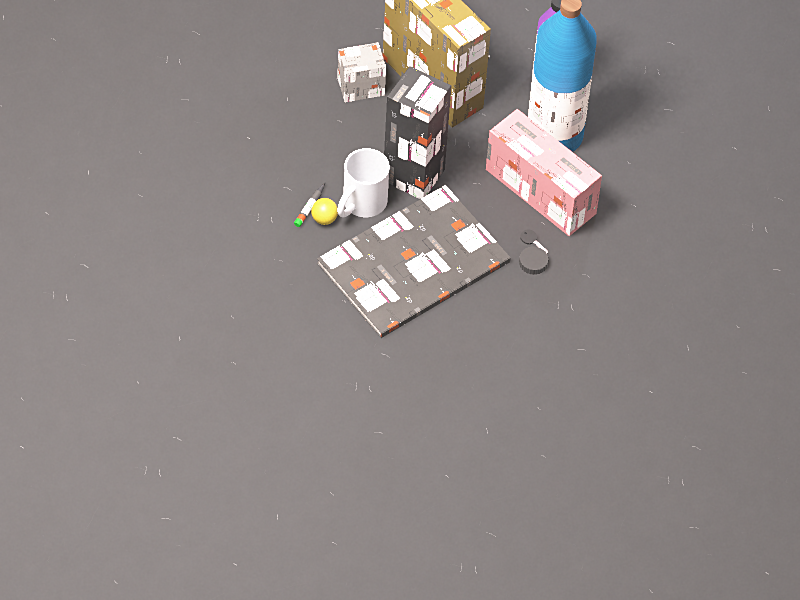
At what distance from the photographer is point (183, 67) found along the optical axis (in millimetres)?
4899

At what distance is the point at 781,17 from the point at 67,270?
47.60 inches

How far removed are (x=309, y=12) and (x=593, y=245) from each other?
61.4cm

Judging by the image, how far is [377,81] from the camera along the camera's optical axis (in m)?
4.848

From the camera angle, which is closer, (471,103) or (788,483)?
(788,483)

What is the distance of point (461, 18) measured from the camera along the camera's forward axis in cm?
472.3

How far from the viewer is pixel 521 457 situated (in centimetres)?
452.3

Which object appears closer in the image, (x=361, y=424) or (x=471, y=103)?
(x=361, y=424)

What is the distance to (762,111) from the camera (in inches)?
192.57

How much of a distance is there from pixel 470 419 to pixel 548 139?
46.0cm

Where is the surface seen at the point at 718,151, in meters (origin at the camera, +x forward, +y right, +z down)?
(4.845, 0.487, -0.227)

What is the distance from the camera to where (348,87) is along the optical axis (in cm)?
484.2

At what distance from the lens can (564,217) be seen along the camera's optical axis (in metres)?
4.719

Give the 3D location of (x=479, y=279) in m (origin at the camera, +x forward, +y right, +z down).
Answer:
(4.692, 0.118, -0.030)

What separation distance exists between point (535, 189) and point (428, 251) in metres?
0.188

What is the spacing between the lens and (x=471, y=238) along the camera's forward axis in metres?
4.720
